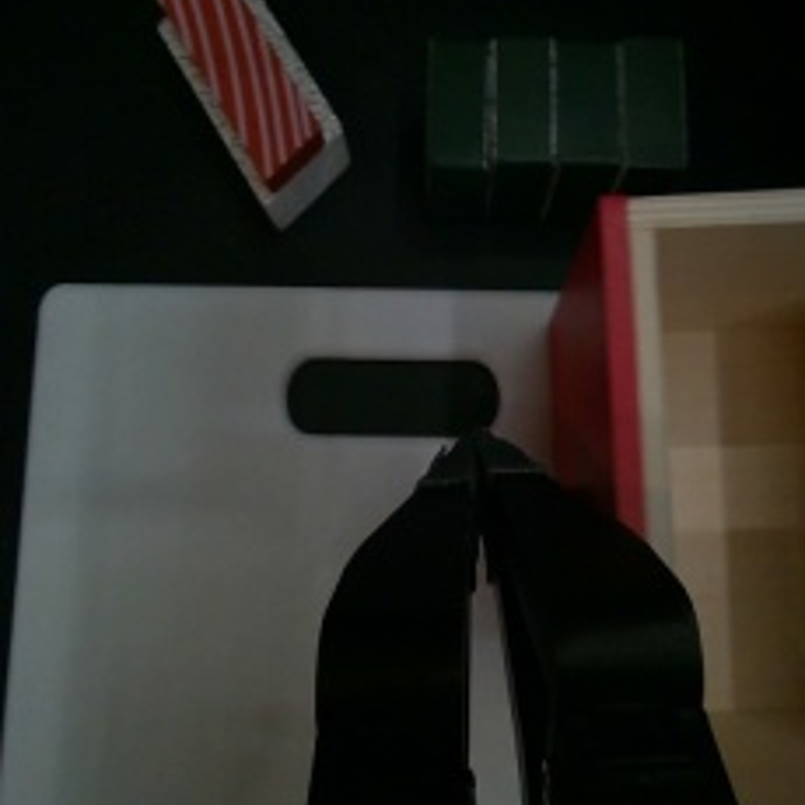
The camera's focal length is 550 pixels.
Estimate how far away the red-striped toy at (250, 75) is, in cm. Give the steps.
Actual size: about 3.8 cm
Edge pixels: (203, 105), (292, 50)
Size in pixels = sqrt((292 - 203)^2 + (105 - 50)^2) = 105 px
Distance from the camera = focal length * actual size / size in pixels = 550 * 3.8 / 105 = 19.9 cm
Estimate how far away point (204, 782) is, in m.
0.21
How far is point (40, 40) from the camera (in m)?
0.24
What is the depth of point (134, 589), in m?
0.21
